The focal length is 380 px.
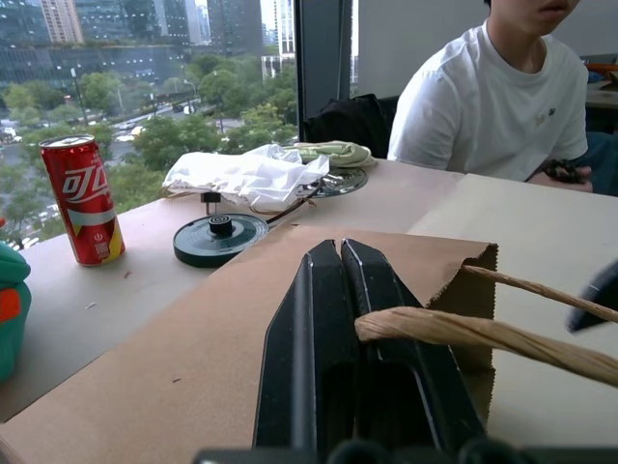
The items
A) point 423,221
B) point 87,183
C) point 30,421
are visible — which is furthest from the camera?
point 423,221

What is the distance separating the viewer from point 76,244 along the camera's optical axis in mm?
437

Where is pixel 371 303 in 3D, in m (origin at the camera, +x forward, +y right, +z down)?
(0.065, 0.011, 0.011)

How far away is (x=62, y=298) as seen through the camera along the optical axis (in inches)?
15.63

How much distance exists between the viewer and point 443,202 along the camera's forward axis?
0.586 m

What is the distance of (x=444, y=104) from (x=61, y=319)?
2.648ft

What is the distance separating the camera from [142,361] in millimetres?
151

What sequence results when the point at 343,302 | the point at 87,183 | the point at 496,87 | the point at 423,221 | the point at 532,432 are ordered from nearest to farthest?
the point at 343,302
the point at 532,432
the point at 87,183
the point at 423,221
the point at 496,87

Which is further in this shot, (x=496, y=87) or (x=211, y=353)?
(x=496, y=87)

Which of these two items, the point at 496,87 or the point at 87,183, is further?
the point at 496,87

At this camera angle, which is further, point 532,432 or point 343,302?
point 532,432

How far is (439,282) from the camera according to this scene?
0.491 ft

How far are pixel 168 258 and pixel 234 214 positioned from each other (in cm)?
10.7

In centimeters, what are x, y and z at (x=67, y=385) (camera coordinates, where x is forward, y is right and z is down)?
(14.4, -9.1, 5.6)

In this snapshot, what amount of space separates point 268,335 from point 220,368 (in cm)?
8.6

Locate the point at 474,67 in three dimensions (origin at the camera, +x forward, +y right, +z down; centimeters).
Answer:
(81.9, 36.4, -37.2)

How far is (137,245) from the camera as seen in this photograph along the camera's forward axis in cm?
49.2

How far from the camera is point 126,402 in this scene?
13.3cm

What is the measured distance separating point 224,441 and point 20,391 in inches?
10.57

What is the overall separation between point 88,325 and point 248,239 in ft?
0.615

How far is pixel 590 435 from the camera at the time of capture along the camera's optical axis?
0.803ft

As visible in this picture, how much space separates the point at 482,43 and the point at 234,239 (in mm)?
727

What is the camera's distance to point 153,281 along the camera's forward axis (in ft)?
1.377
